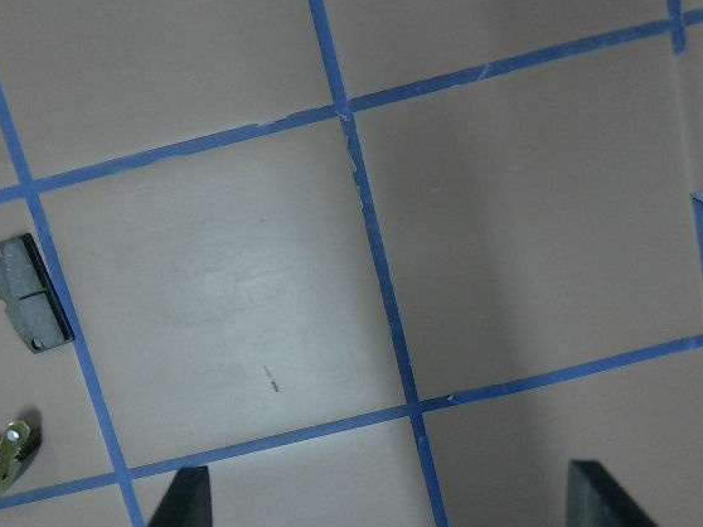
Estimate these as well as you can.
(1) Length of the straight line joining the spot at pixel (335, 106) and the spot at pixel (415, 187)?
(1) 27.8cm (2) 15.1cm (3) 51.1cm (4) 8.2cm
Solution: 4
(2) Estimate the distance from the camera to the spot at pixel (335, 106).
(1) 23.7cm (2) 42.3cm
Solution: 2
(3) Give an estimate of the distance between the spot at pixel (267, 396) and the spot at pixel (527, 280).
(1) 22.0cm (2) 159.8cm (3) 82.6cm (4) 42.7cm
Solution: 1
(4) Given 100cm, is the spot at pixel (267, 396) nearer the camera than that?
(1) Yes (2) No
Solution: 1
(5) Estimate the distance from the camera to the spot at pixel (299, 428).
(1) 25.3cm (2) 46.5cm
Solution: 2
